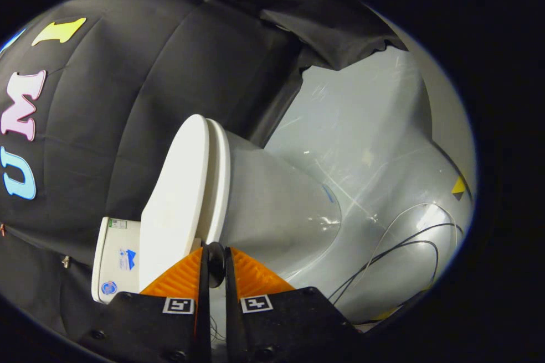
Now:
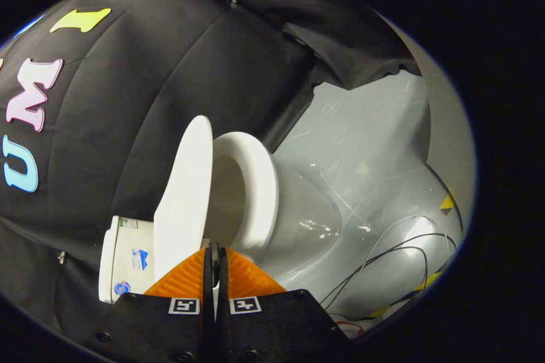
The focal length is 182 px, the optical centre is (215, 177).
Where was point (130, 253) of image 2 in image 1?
[118, 253]
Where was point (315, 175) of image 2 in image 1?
[309, 163]
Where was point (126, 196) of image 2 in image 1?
[118, 197]
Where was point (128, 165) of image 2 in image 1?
[118, 166]
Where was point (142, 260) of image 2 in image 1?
[129, 260]
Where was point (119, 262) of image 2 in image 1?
[107, 262]
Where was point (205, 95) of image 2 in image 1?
[186, 90]
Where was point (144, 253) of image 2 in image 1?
[132, 253]
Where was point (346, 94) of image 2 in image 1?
[335, 75]
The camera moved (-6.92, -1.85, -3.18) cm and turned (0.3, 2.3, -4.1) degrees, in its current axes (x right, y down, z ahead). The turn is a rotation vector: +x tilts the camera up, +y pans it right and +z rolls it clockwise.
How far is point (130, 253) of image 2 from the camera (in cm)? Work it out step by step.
Same point in image 1: (118, 253)
Lens distortion: too large to triangulate
Depth by eye: about 46.0 cm
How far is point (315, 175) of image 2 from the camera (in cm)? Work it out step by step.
Same point in image 1: (309, 163)
Lens distortion: too large to triangulate
Depth by eye: about 58.7 cm
